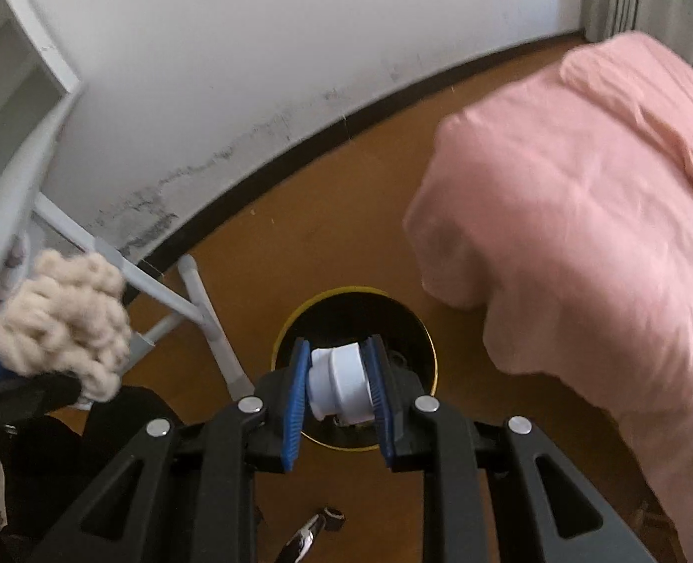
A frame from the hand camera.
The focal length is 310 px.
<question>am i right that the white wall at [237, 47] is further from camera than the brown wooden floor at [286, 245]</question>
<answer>No.</answer>
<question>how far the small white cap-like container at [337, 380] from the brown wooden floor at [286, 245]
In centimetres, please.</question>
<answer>Roughly 76.2 cm in a straight line.</answer>
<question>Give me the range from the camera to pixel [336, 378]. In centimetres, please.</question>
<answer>Maybe 10.4 cm.</answer>
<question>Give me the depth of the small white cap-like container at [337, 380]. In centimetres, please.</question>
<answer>Maybe 10.4 cm.</answer>
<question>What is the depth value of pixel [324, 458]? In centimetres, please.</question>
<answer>It's about 57.9 cm away.</answer>
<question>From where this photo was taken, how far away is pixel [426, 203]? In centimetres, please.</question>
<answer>Around 38.1 cm.</answer>
